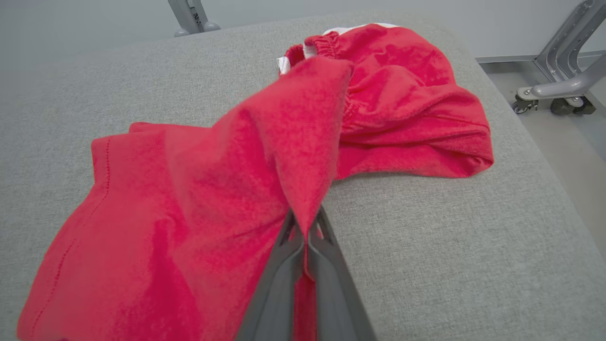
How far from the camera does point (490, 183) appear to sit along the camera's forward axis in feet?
0.562

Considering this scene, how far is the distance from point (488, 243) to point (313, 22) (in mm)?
311

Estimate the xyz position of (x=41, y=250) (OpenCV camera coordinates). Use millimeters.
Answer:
(-194, 60, 164)

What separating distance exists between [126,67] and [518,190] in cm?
41.2

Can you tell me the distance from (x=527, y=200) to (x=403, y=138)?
0.102 metres

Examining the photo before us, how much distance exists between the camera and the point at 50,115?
9.45 inches

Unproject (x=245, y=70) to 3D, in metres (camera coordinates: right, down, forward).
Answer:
(-0.062, -0.107, 0.252)

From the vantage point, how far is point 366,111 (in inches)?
6.14

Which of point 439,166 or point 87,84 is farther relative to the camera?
point 87,84

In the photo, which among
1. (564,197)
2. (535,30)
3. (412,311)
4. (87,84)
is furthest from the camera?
(535,30)

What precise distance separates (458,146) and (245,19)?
0.562 metres

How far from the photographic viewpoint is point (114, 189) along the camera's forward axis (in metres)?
0.163

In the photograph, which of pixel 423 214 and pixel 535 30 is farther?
pixel 535 30

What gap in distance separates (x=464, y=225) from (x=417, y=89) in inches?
3.95

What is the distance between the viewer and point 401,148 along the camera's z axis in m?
0.175

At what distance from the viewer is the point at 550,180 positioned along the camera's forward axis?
0.564 feet

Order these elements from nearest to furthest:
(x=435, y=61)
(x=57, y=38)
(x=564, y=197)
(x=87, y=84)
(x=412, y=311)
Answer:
(x=412, y=311)
(x=564, y=197)
(x=435, y=61)
(x=87, y=84)
(x=57, y=38)

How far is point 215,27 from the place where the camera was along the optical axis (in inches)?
21.75

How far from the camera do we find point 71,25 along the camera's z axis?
487 mm

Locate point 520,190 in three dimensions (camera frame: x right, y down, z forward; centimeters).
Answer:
(16.2, 1.5, 16.8)

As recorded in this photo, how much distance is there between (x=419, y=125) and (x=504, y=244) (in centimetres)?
9.7

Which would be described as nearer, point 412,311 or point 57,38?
point 412,311

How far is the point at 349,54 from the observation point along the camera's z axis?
0.199m
